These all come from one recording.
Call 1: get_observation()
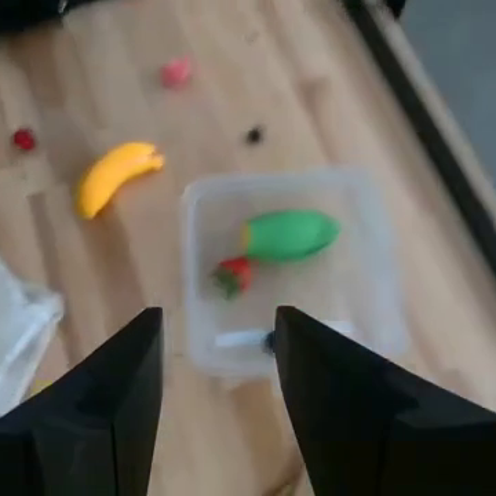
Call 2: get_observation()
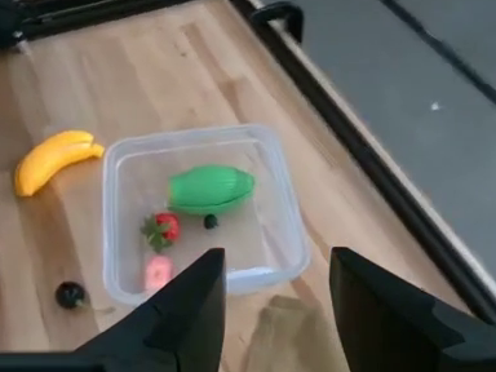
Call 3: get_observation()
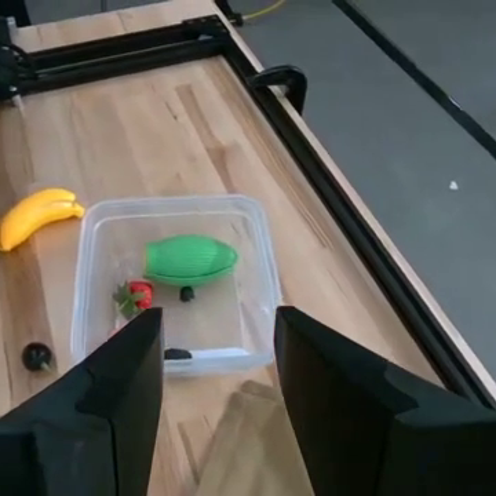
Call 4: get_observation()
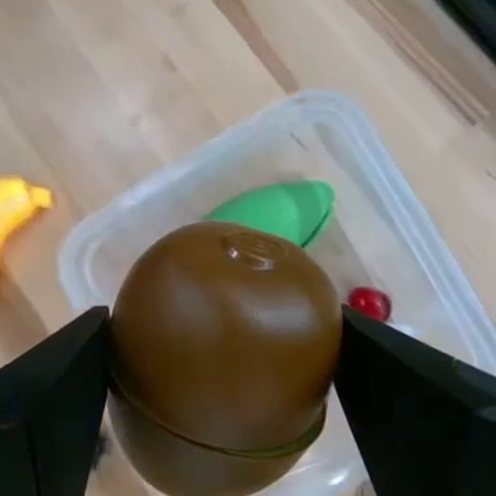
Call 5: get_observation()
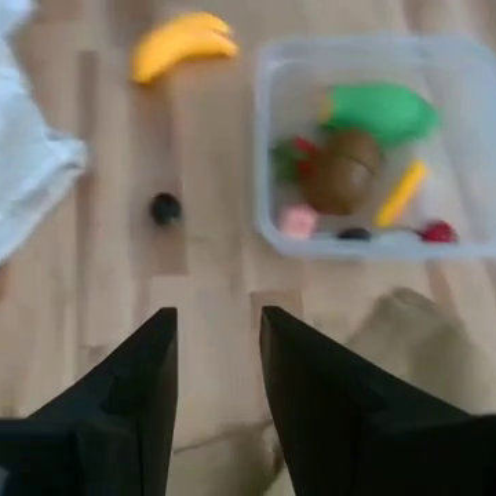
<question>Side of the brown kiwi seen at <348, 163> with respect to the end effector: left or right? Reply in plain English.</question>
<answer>The brown kiwi seen at <348, 163> is positioned to the gripper's right.</answer>
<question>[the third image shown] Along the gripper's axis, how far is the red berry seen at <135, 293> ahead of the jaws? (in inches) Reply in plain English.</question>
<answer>Projected onto the approach axis, the distance from the fingertips to the red berry seen at <135, 293> comes to 10.7 inches.</answer>
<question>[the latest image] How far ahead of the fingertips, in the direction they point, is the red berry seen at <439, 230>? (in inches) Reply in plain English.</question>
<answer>The gripper's remaining advance to be level with the red berry seen at <439, 230> is 8.5 inches.</answer>
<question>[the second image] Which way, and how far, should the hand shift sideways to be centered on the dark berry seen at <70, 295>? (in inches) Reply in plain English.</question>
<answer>For the fingers to line up with the dark berry seen at <70, 295>, the hand should shift 6.6 inches left.</answer>
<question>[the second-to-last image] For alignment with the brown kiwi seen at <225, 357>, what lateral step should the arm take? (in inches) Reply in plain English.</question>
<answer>The TCP must translate sideways to align with the brown kiwi seen at <225, 357>, by 0.1 inches left.</answer>
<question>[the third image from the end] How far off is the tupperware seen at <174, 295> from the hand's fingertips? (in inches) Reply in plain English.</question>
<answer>The separation between the fingertips and the tupperware seen at <174, 295> measures 13.1 inches.</answer>
